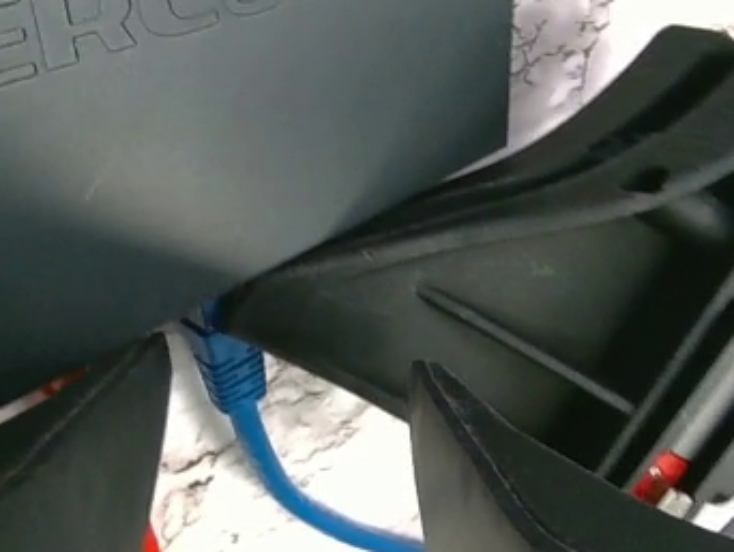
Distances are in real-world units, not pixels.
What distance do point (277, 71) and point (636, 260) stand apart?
8.3 cm

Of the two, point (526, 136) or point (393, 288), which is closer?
point (393, 288)

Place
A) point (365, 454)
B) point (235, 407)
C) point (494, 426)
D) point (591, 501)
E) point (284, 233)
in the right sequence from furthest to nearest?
point (365, 454), point (235, 407), point (284, 233), point (494, 426), point (591, 501)

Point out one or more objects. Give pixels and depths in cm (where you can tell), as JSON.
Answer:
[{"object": "blue cable", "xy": [318, 514]}, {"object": "switch", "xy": [43, 67], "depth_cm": 10.4}, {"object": "blue plug", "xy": [228, 370], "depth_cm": 16.3}]

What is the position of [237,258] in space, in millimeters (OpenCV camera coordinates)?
(-22, -3, 140)

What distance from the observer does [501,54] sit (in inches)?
6.85

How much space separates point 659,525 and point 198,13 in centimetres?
8.8

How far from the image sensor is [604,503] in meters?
0.084

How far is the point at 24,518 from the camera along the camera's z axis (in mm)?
86

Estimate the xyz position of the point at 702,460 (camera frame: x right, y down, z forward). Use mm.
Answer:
(66, 36, 170)

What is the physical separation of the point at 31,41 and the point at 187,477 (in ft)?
0.370

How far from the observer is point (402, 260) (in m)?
0.158

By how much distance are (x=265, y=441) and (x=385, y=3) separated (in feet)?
0.315

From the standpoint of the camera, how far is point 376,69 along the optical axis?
5.85 inches

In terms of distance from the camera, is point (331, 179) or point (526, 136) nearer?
point (331, 179)

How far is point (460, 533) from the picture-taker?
0.325 ft

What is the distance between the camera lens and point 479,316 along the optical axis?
164 mm

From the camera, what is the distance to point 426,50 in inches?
6.18
